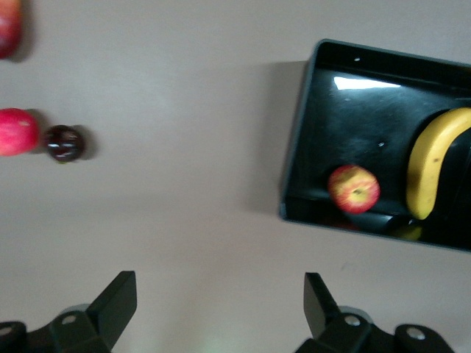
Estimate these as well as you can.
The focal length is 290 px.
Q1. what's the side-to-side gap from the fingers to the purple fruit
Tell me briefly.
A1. 10.3 inches to the left, roughly.

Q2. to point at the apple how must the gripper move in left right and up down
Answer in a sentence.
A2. Move the gripper 7.2 inches to the right and 0.9 inches up.

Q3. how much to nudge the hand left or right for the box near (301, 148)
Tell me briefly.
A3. Just about 4.5 inches to the right.

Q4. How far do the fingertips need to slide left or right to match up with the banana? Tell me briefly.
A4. Maybe 11.9 inches to the right.

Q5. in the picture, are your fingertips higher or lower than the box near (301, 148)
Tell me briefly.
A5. The fingertips are lower in the picture.

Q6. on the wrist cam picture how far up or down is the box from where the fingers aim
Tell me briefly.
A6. Estimate: 3.4 inches up.

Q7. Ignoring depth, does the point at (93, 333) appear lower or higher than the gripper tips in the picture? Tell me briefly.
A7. In the picture, the point at (93, 333) appears lower than the gripper tips.

